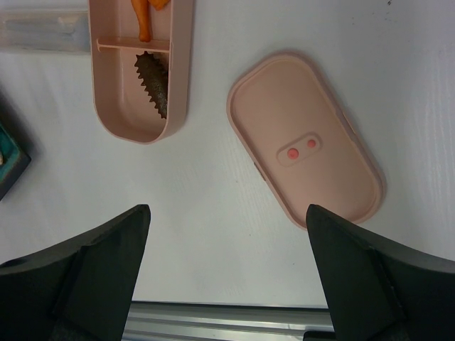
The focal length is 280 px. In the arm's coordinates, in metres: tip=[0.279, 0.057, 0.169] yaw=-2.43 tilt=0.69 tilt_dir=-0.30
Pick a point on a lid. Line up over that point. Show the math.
Lid: at (299, 138)
Spot straight below the gripper: (289, 151)
Error right in the picture ≈ 0.010 m
Error up in the picture ≈ 0.014 m
Picture right, in the arm's axes = (cos(yaw), sin(yaw)) = (cos(-2.43), sin(-2.43)) = (-0.757, -0.653)
Picture up, in the arm's axes = (-sin(yaw), cos(yaw)) = (0.653, -0.757)
Move = error right * picture right + error up * picture up = 0.010 * (-0.757, -0.653) + 0.014 * (0.653, -0.757) = (0.002, -0.017) m
New position = tip + move = (0.279, 0.057) + (0.002, -0.017) = (0.281, 0.040) m
Length of the move = sqrt(0.002^2 + (-0.017)^2) = 0.017 m
Lined up before moving (within 0.02 m)? 0.017 < 0.02, so yes
